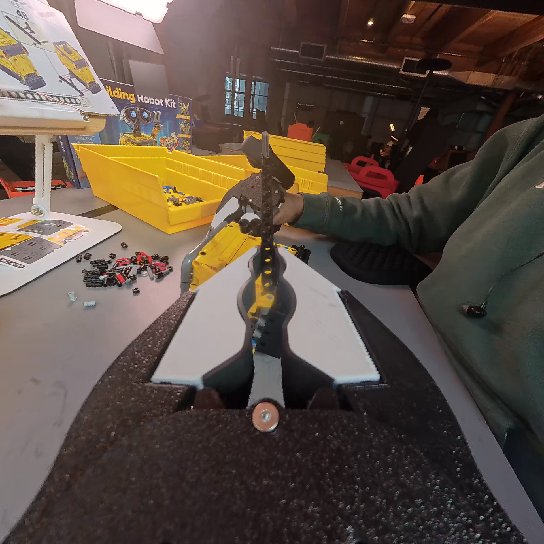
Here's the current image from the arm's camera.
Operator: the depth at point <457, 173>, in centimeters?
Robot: approximately 38 centimeters
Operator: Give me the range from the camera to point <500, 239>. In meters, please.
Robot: approximately 0.24 meters
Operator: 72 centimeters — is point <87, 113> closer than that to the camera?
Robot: yes
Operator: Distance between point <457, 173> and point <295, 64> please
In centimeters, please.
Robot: approximately 582 centimeters
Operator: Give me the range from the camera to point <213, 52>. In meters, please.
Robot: approximately 3.80 meters
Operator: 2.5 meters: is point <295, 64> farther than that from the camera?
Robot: yes
